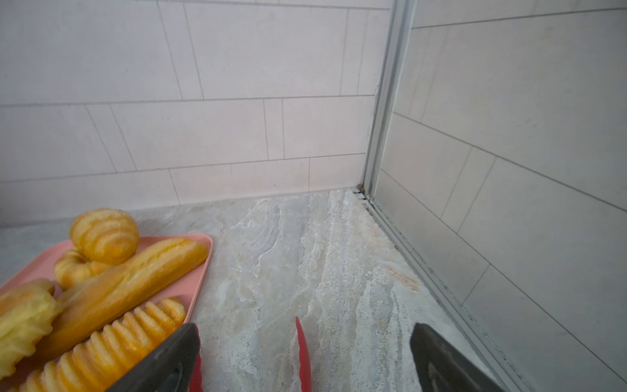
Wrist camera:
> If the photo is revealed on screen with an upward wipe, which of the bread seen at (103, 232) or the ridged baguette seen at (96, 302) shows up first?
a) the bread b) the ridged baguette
b
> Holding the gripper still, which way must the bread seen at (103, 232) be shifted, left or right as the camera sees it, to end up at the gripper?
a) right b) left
a
